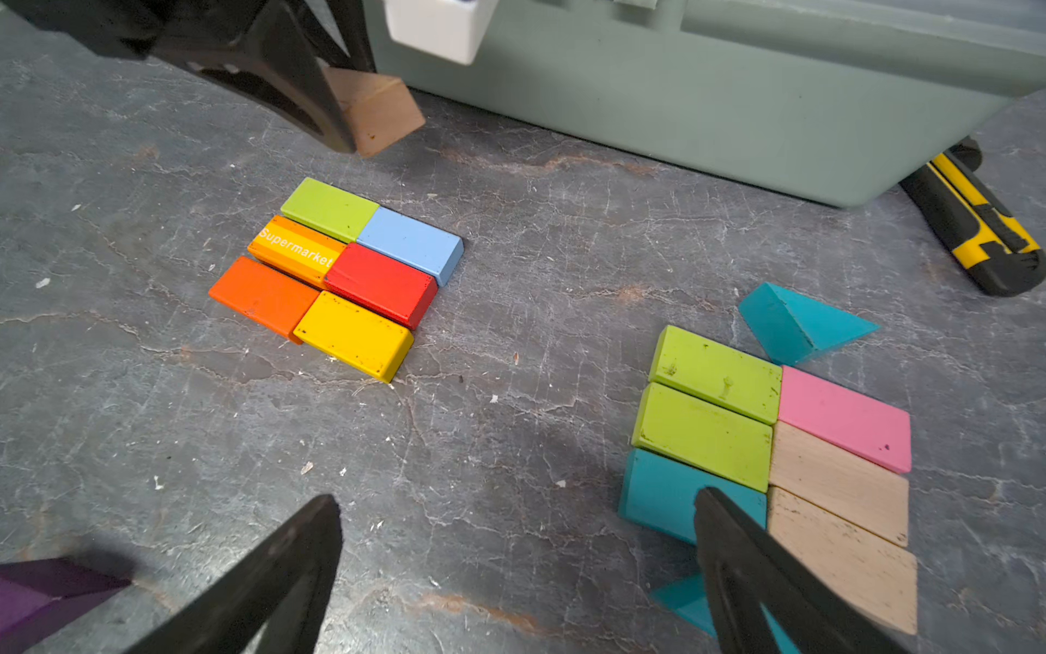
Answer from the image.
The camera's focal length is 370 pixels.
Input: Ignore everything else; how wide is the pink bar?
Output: about 0.029 m
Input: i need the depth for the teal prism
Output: about 0.168 m
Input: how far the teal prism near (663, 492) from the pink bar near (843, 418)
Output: about 0.099 m
